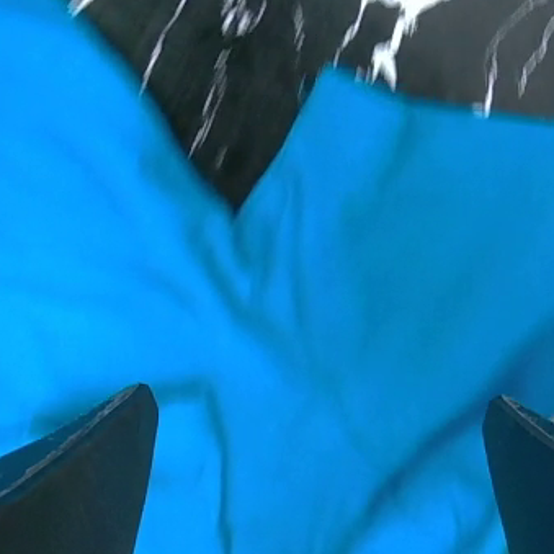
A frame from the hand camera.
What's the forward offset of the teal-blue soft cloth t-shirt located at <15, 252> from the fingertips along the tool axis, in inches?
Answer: 3 in
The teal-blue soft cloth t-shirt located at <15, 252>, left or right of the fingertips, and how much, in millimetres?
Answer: left: 106 mm
